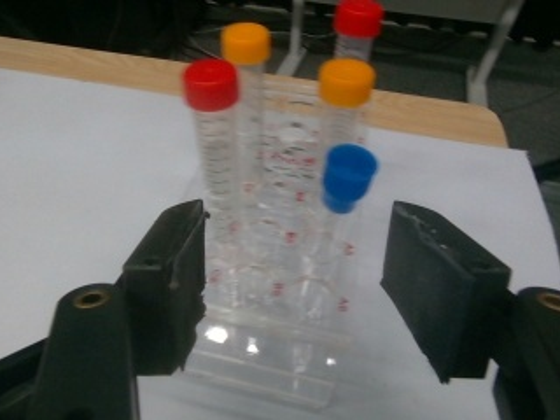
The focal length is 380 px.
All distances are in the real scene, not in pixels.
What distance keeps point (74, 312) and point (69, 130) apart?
11.89 inches

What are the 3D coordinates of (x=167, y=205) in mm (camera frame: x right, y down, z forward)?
(-78, -3, 259)

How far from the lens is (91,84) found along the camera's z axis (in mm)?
361

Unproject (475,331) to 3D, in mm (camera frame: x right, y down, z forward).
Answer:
(37, 23, 73)

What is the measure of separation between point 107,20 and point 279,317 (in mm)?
1590

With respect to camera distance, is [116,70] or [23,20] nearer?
[116,70]

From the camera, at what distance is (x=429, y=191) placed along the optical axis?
0.278 metres

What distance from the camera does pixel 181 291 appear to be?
0.077 m

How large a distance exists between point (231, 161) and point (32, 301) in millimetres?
148

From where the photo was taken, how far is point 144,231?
0.243 meters

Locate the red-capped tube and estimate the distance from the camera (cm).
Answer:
[210, 123], 14.1 cm

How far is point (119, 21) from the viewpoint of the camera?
139.4 centimetres

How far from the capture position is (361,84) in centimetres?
14.5

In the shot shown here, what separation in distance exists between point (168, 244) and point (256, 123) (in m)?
0.134

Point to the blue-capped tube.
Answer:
[347,196]

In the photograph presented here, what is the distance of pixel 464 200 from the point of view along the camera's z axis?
0.273 meters

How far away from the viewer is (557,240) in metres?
1.079

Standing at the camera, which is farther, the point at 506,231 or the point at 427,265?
the point at 506,231

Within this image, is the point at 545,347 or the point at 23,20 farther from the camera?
the point at 23,20
